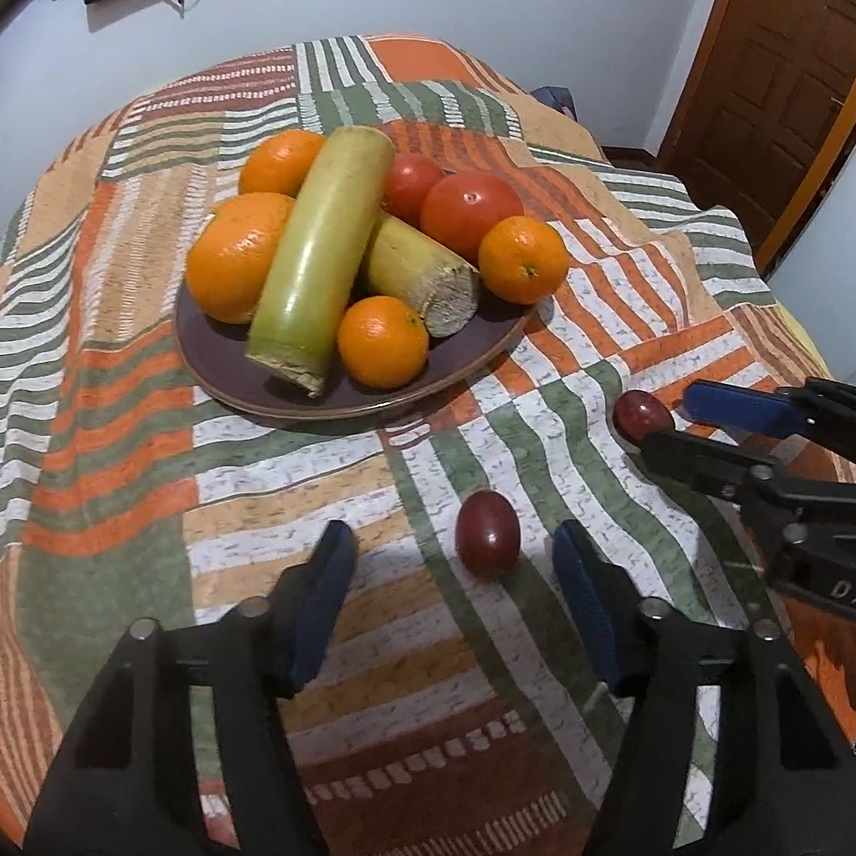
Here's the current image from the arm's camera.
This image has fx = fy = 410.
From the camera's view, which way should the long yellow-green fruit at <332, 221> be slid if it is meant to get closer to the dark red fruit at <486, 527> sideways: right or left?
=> right
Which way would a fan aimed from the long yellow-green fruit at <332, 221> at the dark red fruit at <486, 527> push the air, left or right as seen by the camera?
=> right
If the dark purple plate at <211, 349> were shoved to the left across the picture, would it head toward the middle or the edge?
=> the edge
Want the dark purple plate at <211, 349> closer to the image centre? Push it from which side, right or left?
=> left
